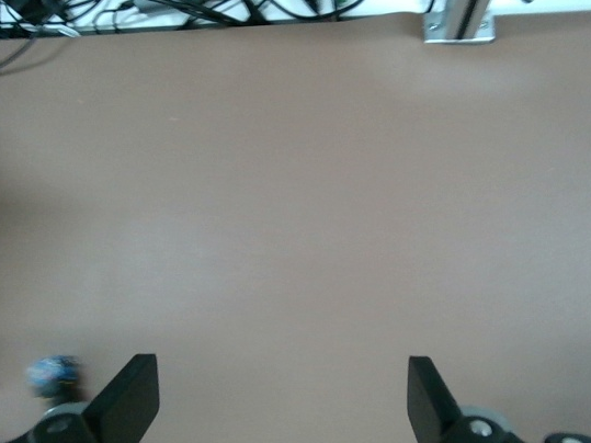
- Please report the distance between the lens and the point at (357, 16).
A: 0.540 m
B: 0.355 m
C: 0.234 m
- A
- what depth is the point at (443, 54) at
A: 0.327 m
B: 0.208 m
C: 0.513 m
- C
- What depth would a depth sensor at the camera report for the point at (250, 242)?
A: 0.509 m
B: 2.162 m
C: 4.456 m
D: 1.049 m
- A
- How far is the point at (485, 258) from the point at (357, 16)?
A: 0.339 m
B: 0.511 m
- A
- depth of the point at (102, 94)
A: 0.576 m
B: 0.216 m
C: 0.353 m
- A
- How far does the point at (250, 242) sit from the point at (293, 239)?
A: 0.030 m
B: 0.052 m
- B
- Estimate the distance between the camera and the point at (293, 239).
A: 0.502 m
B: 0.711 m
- A
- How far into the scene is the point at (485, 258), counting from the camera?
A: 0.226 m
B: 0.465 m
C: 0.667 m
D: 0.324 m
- B
